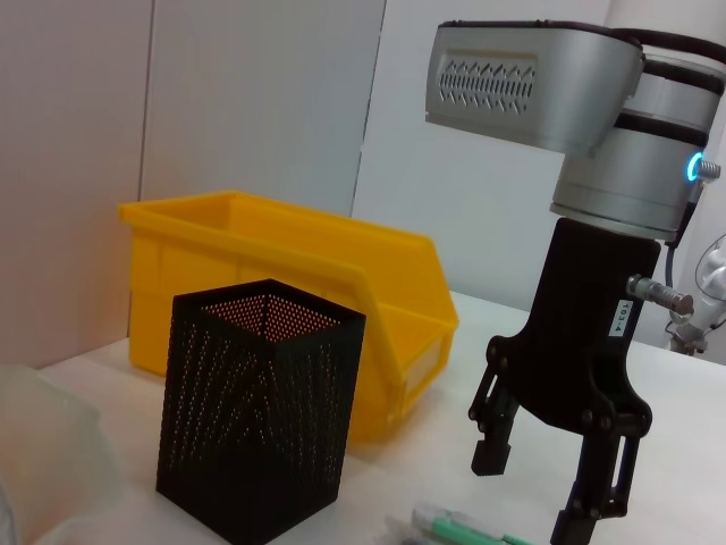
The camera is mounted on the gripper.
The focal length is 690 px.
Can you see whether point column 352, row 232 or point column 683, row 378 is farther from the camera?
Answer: point column 683, row 378
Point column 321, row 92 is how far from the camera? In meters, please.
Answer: 0.747 m
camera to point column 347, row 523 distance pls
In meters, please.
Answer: 0.369 m
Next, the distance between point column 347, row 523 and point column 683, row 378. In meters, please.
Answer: 0.444 m
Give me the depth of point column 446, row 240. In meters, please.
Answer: 0.864 m
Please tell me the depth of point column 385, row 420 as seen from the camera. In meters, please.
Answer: 0.431 m
